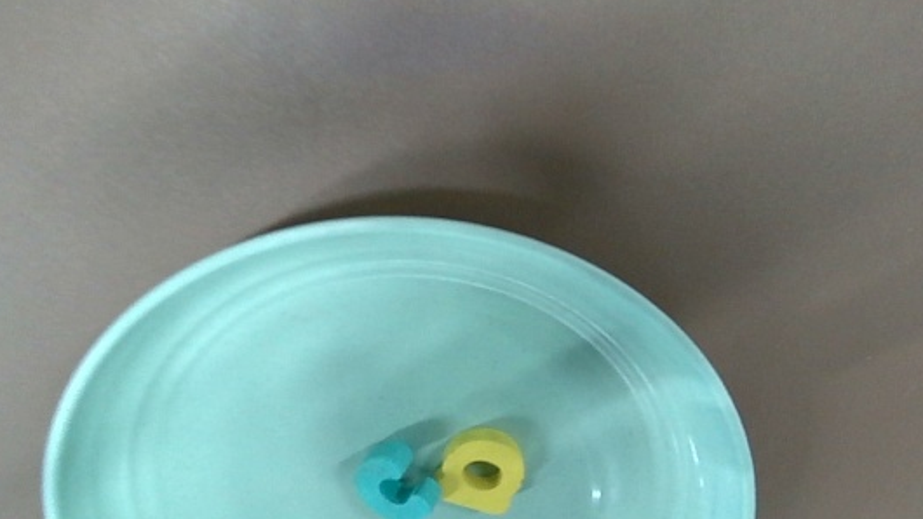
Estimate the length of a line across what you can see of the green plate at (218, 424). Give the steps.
Actual size ≈ 18.9 cm
Edge pixels: (42, 492), (754, 492)
Size in pixels = 754 − 42 = 712 px
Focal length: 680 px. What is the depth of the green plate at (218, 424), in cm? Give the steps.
Depth = focal length × actual size ÷ size in pixels = 680 × 18.9 ÷ 712 = 18.1 cm
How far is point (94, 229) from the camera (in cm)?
17.2
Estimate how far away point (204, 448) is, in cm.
19.6
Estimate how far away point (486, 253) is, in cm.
15.7
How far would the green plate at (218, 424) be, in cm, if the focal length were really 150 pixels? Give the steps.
Depth = focal length × actual size ÷ size in pixels = 150 × 18.9 ÷ 712 = 4.0 cm
